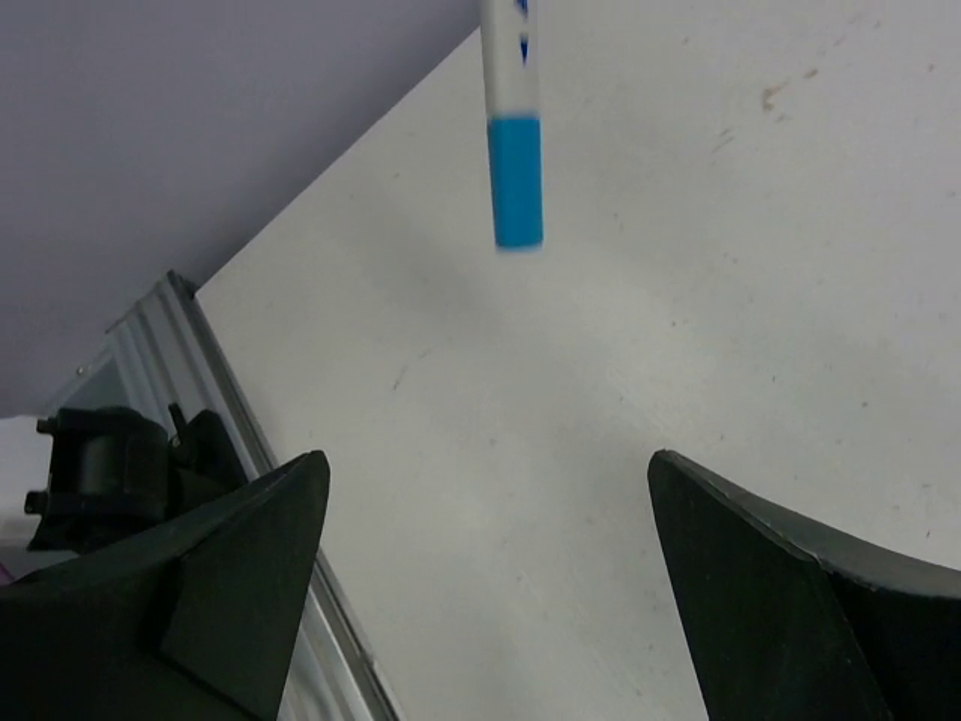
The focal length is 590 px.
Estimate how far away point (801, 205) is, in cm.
38.5
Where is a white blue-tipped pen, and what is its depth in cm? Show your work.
Location: (508, 41)
Edge pixels: (488, 125), (539, 123)
Size in the image = sqrt((539 - 488)^2 + (125 - 123)^2) = 51 px
Real size: about 1.1 cm
Depth = focal length * real size / size in the image = 590 * 1.1 / 51 = 12.7 cm
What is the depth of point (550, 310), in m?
0.428
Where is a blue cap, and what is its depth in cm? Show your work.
Location: (512, 138)
Edge pixels: (513, 118), (517, 250)
Size in the image = sqrt((517 - 513)^2 + (250 - 118)^2) = 132 px
Real size: about 2.9 cm
Depth = focal length * real size / size in the image = 590 * 2.9 / 132 = 13.0 cm
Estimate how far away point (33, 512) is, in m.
0.309
